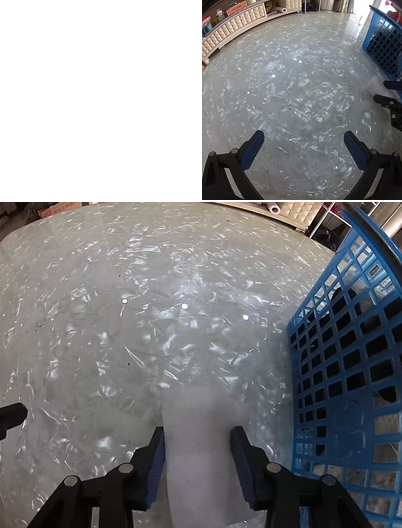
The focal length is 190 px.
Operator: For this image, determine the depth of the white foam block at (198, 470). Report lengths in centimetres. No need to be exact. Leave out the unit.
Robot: 12
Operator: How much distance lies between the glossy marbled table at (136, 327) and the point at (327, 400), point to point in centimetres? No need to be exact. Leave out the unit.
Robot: 18
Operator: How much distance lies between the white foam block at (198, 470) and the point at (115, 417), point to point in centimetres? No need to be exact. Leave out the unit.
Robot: 8
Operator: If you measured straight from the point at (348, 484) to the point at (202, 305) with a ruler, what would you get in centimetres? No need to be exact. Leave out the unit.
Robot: 21
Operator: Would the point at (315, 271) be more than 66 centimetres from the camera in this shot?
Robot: No.
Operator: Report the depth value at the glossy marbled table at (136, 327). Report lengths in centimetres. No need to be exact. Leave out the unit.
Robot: 18
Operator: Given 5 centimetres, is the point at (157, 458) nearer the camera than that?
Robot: No.
